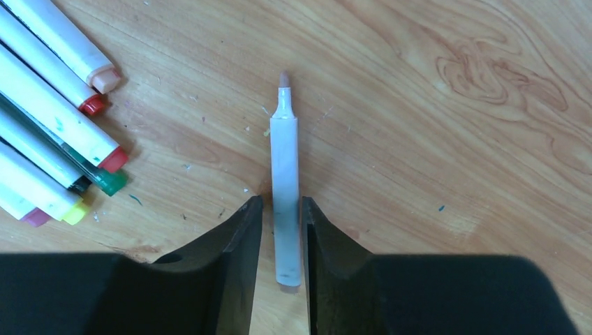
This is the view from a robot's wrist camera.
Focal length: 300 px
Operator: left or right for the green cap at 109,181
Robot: left
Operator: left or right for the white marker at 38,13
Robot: left
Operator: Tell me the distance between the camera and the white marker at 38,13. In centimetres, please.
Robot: 11.1
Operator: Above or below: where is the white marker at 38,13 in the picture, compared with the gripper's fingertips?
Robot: above
